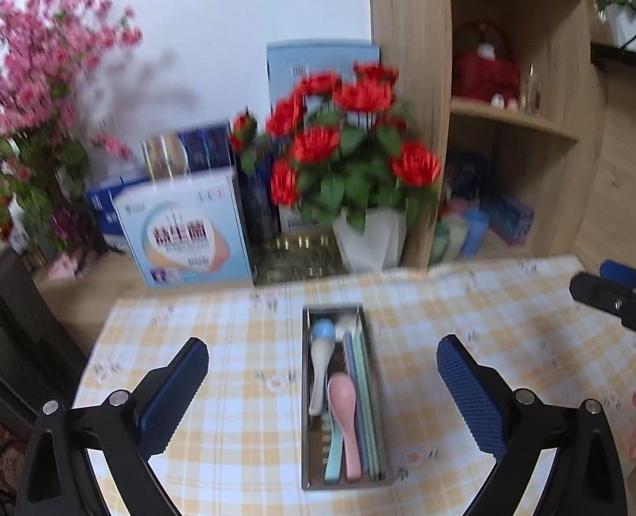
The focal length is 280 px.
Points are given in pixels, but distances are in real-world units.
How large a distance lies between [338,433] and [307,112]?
1.431 feet

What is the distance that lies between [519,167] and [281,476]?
0.92 meters

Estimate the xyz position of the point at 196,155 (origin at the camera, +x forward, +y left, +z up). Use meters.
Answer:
(0.564, 0.271, 0.228)

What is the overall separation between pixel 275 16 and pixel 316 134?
50.5 centimetres

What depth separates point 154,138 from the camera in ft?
1.72

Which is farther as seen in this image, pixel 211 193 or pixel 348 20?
pixel 348 20

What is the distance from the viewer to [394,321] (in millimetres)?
473

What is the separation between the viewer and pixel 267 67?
1.808 feet

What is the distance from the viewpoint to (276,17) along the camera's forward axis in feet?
1.74

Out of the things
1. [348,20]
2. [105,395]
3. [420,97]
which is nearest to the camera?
[105,395]

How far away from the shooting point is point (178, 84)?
601 mm

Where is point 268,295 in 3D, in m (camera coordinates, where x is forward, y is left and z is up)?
(0.542, 0.095, -0.073)

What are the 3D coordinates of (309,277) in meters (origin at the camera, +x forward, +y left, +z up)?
(0.627, 0.019, -0.043)

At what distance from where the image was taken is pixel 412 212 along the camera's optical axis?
1.363ft

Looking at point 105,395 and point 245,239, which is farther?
point 245,239

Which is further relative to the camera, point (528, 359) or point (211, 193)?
point (211, 193)

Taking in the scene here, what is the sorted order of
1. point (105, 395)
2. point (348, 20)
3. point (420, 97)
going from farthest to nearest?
point (348, 20)
point (420, 97)
point (105, 395)

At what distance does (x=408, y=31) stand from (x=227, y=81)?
471 millimetres

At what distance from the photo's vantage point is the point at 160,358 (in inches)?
16.21

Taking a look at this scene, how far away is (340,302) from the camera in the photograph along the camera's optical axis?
515 mm

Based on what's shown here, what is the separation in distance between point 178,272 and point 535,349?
0.75 m

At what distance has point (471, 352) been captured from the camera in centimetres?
40.0

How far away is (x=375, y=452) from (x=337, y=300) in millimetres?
292
